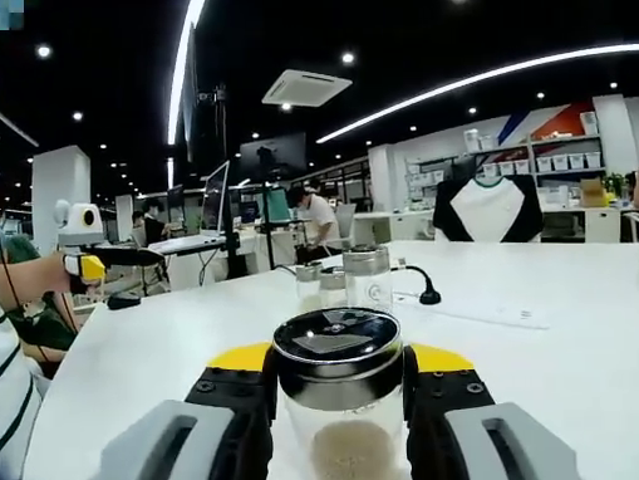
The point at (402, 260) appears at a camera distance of 30 inches.
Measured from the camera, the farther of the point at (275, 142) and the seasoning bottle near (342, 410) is the point at (275, 142).
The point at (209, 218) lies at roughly 36 inches from the camera.
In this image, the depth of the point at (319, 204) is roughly 102 inches.
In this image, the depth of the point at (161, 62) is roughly 81 inches.
